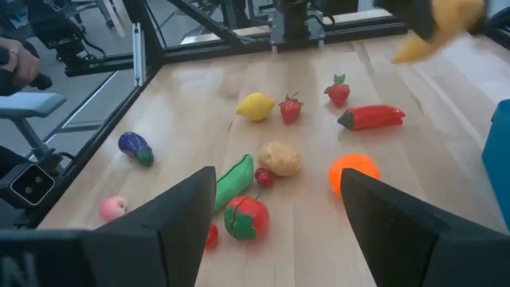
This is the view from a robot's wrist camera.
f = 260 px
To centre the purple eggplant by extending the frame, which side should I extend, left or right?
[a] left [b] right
a
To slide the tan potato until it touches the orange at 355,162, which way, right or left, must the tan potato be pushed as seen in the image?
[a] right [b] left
a
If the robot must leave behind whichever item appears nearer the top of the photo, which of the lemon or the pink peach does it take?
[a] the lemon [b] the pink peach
b
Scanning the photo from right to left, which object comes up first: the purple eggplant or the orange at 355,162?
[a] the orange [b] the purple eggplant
a
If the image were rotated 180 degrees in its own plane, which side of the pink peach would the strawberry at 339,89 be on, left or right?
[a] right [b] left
b
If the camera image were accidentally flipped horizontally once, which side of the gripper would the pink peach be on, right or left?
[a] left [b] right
b
